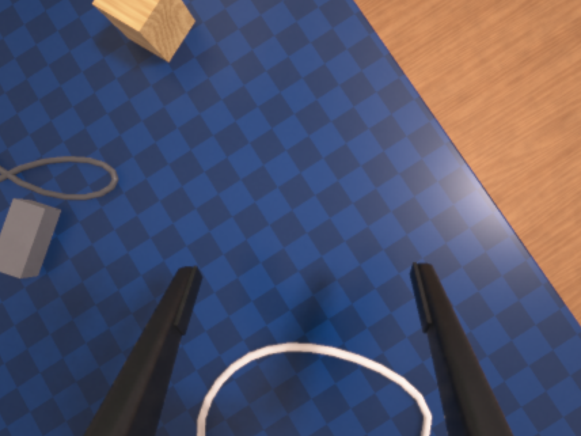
> would 220 mm of forward travel leave the gripper short of the cube at 144,8
Answer in JSON.
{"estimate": false}
> In this wrist-cam shot, is the cube at 144,8 right of the fingers? Answer in JSON.
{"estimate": false}
> Give the horizontal offset in the image from the fingertips to the block at 25,238. (in mm) Answer in JSON. Positive means right.
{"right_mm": -169}
> Estimate the distance from the fingertips to the surface at 15,107. (in mm) Answer in JSON.
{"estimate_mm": 225}
> If I wanted my jaws lined up with the surface at 56,163, how far would I slide sideways? (in mm) Answer in JSON. Use signs: + is right.
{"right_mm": -162}
> Along the gripper's pointing direction, would the block at 25,238 lie beyond a 70 mm advance? Answer in JSON.
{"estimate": false}
